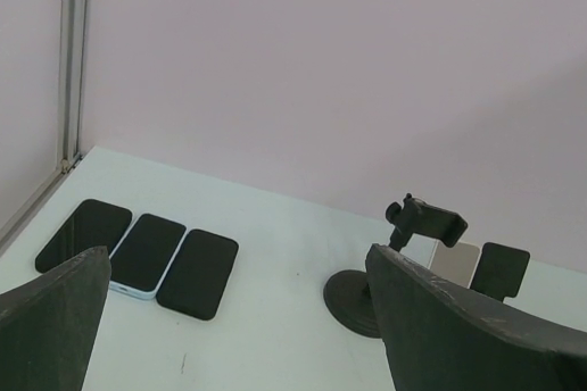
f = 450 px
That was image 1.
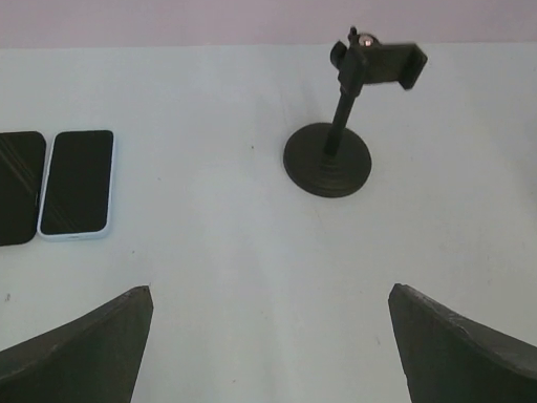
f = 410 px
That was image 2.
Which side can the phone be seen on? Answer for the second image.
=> left
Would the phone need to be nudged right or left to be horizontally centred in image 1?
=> right
